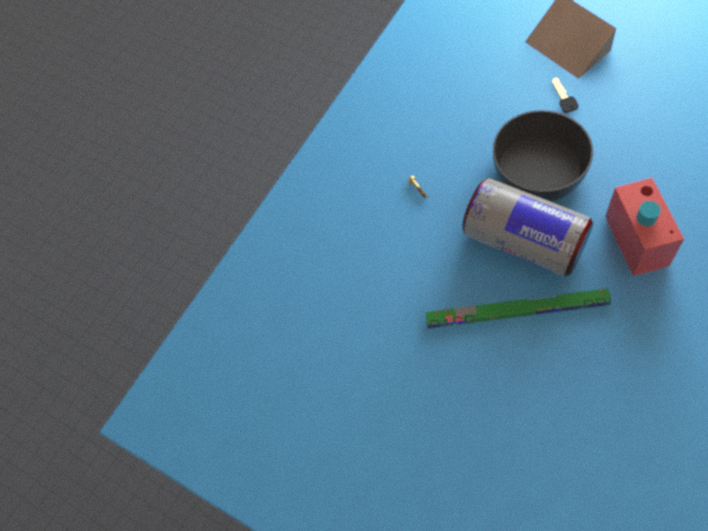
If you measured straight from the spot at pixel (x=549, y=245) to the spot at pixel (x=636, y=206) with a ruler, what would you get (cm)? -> 9.8 centimeters
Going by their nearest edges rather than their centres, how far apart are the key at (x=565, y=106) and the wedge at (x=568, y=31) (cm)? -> 1.8 centimeters
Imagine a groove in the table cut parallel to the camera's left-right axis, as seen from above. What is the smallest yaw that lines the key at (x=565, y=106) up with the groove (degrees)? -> 74 degrees
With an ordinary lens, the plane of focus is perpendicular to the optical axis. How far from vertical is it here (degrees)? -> 62 degrees
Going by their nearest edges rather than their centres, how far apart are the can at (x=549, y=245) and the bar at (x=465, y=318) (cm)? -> 1.7 centimeters
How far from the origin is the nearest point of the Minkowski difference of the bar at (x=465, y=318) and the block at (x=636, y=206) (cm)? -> 3.4 centimeters
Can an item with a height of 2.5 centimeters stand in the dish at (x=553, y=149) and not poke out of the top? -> Yes
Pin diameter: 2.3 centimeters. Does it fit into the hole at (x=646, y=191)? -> No
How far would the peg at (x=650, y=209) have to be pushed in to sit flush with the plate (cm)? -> 1.7 centimeters
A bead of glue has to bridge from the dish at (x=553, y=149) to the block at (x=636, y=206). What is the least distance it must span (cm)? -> 3.8 centimeters
